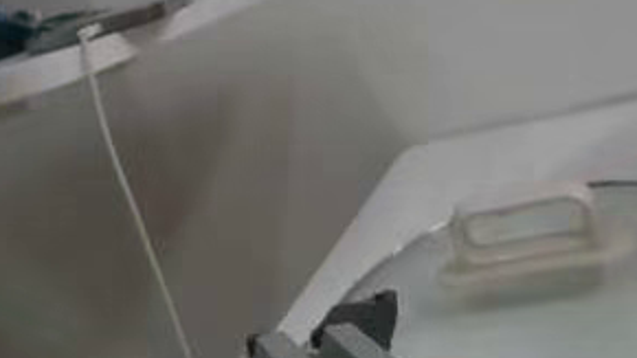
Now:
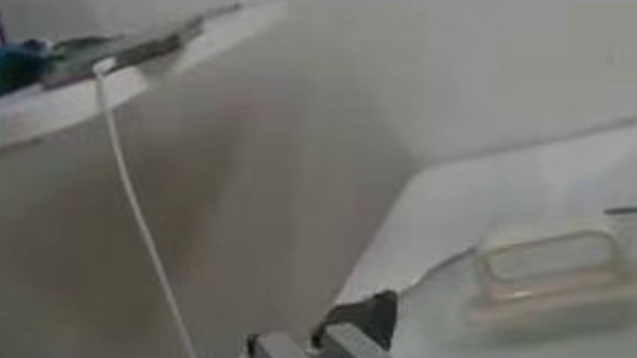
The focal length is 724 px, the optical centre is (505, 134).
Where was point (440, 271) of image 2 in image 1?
[423, 241]
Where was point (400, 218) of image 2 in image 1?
[386, 192]
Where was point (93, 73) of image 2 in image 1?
[77, 39]
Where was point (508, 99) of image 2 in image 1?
[495, 78]
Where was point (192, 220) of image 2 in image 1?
[182, 196]
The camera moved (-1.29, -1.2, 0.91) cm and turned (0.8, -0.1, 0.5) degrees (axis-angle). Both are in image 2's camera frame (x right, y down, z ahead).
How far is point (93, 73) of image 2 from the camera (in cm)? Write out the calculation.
In image 1: (77, 39)
Lens distortion: small
Corrected for the turn = (77, 39) rotated by (-0.8, 0.1, -0.5) degrees = (79, 53)
Disparity in y = 53 - 73 = -20 px
Pixels from centre = 53 - 134 = -81 px
Depth = (focal length * move down - pixels from centre * move ahead) / disparity = (724 * (-1.2) - (-81) * 0.91) / (-20) = (-868.8 - (-73.71)) / (-20) = -795.09 / (-20) = 39.8 cm
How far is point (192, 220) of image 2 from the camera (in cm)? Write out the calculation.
In image 1: (182, 196)
Lens distortion: small
Corrected for the turn = (182, 196) rotated by (-0.8, 0.1, -0.5) degrees = (184, 209)
Disparity in y = 209 - 220 = -11 px
Pixels from centre = 209 - 134 = 75 px
Depth = (focal length * move down - pixels from centre * move ahead) / disparity = (724 * (-1.2) - 75 * 0.91) / (-11) = (-868.8 - 68.25) / (-11) = -937.05 / (-11) = 85.2 cm
